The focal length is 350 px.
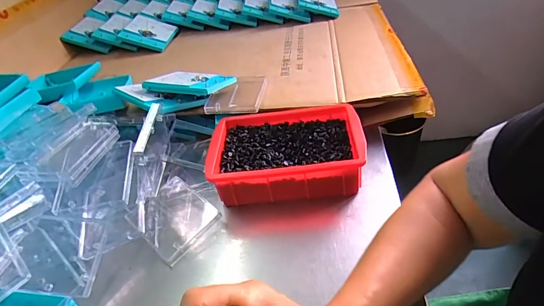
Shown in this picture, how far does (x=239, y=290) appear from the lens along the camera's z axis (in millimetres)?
210

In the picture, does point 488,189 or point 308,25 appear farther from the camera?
point 308,25

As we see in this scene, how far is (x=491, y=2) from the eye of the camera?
1.215 meters

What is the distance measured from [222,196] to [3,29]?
547 mm

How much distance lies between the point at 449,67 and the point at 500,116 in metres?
0.510

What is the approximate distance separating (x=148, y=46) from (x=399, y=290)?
67.8 cm

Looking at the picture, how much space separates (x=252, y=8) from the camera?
80.0cm

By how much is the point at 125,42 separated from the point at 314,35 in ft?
1.314

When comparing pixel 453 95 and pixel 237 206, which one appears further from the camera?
pixel 453 95

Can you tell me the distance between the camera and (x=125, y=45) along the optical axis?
748 millimetres

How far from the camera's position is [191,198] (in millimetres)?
488

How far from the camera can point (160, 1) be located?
0.901 m

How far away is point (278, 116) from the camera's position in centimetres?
51.7

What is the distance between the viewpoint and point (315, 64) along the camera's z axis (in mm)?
632

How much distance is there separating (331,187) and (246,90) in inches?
9.53

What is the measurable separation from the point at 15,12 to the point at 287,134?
0.590 m

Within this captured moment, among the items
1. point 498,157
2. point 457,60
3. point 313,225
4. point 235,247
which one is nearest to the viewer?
point 498,157

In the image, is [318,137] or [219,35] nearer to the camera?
[318,137]

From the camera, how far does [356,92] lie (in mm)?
533

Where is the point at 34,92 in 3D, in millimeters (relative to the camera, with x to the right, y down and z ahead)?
(-368, -93, 553)

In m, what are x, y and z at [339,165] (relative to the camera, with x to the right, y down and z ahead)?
(0.080, 0.015, 0.408)

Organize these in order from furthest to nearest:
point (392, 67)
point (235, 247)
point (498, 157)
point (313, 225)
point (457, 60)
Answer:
point (457, 60) → point (392, 67) → point (313, 225) → point (235, 247) → point (498, 157)

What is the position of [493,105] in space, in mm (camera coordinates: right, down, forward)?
(1033, -221, 1568)
